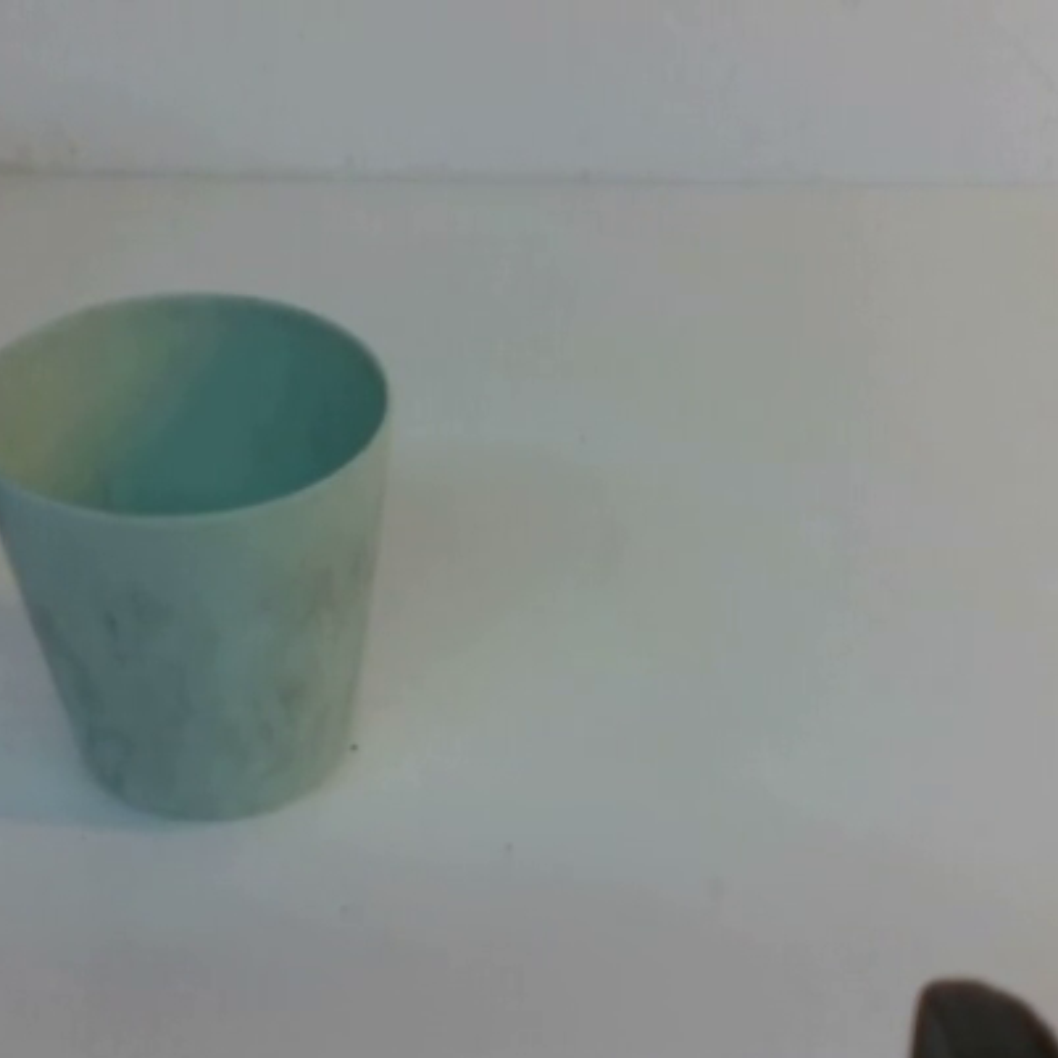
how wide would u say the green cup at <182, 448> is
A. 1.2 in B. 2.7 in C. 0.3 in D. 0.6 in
B. 2.7 in

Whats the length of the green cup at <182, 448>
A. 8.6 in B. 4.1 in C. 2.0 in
B. 4.1 in

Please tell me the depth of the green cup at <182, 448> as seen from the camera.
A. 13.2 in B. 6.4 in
A. 13.2 in

